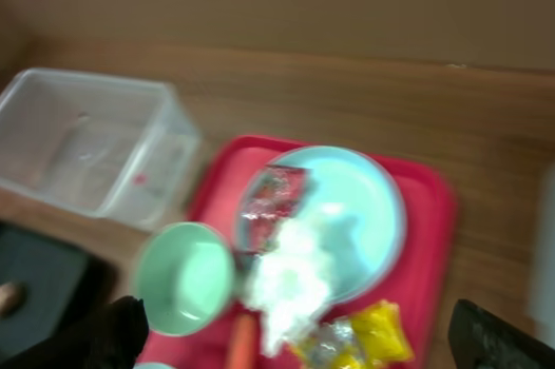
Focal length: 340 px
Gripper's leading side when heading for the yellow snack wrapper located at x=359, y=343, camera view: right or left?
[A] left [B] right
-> B
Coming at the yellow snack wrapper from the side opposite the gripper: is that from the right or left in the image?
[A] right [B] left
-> A
